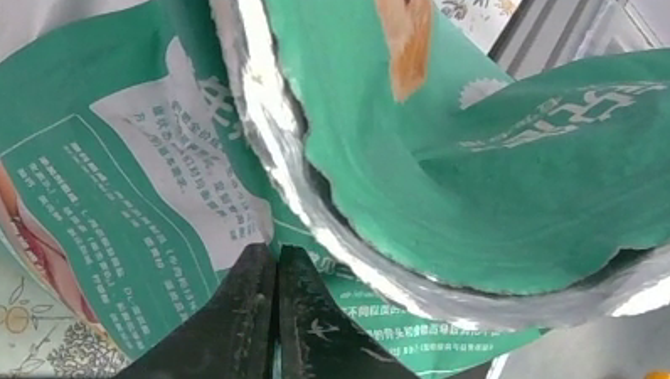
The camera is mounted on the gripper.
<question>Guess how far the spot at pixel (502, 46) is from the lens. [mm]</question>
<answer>621 millimetres</answer>
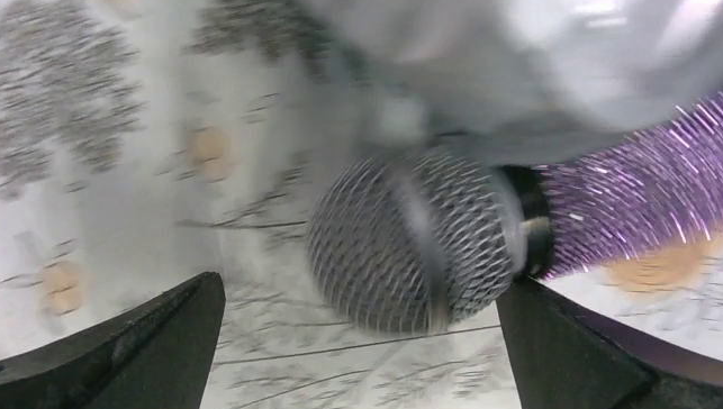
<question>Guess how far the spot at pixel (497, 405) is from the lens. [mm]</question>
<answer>170 millimetres</answer>
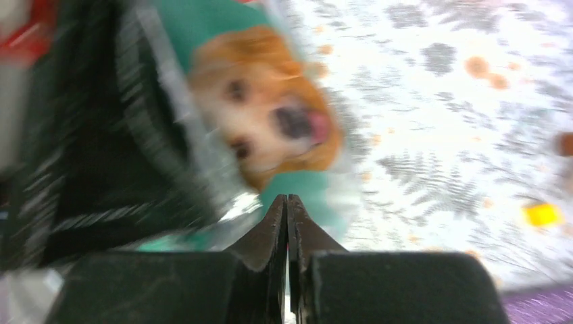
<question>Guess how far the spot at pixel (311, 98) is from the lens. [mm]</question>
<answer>197 millimetres</answer>
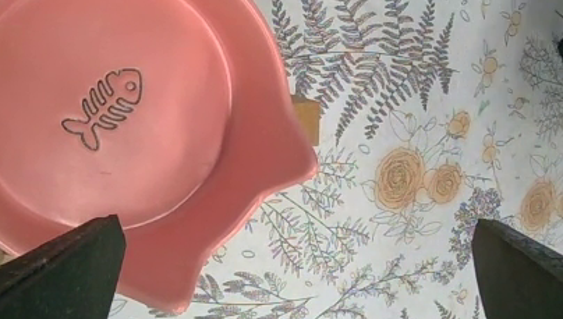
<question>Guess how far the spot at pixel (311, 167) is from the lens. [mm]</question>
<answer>234 millimetres</answer>
